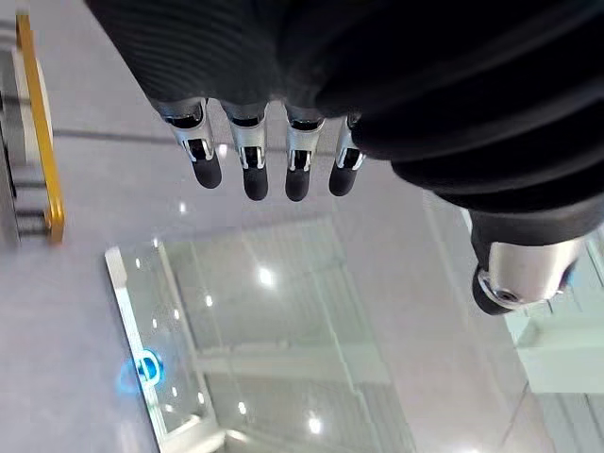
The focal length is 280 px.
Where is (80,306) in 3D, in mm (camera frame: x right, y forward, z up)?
(-317, 397, -98)

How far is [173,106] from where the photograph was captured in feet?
0.321

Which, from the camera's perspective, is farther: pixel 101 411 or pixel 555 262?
pixel 101 411

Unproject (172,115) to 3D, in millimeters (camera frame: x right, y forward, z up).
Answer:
(-52, 109, 46)

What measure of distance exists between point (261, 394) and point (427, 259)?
75.8 cm

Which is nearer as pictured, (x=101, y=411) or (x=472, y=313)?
(x=101, y=411)

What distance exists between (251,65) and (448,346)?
1.096 meters

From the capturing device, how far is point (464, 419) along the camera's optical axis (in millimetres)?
901

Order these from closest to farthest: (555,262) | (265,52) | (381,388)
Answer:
(265,52) < (555,262) < (381,388)

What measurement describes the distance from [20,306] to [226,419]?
0.332m

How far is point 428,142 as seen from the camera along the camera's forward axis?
66 millimetres

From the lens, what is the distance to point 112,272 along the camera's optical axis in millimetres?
433

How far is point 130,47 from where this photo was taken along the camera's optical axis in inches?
2.72

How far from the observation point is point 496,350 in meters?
1.172

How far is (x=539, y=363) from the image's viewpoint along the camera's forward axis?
3.554 feet

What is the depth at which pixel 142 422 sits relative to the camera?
1.317 ft

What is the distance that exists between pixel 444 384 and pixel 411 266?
374 millimetres

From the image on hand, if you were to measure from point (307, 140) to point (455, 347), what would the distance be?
107.1 cm

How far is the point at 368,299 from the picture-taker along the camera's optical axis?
791 millimetres

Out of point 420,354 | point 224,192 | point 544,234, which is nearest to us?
point 544,234

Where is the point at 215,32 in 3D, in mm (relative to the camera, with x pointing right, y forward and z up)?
(-20, 60, 43)

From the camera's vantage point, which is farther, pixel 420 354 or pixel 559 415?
pixel 559 415

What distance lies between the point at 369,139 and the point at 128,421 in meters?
0.498
